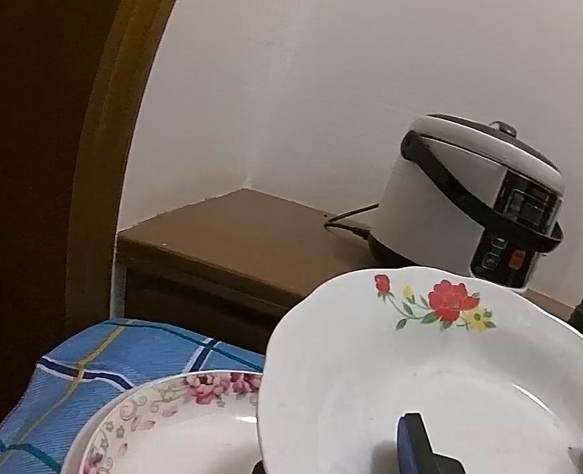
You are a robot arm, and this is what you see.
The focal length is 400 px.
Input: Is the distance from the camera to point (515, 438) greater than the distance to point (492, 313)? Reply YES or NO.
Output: NO.
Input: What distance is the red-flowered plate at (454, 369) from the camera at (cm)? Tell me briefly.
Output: Estimated at 15.1 centimetres.
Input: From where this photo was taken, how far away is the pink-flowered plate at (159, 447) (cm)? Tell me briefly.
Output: I'd say 16.8 centimetres.
